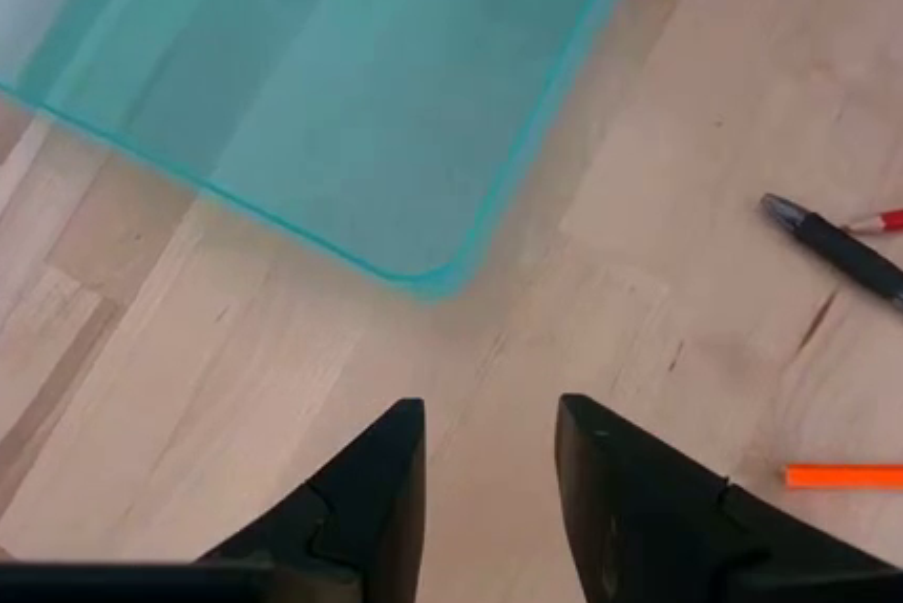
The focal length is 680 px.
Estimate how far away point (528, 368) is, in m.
0.255
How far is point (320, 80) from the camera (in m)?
0.293
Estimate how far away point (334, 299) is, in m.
0.272
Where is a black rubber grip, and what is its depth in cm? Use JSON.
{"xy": [857, 261], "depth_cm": 23.7}
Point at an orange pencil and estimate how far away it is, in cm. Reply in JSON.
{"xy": [807, 475], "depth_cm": 22.7}
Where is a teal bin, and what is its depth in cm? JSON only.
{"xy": [326, 66], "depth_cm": 29.3}
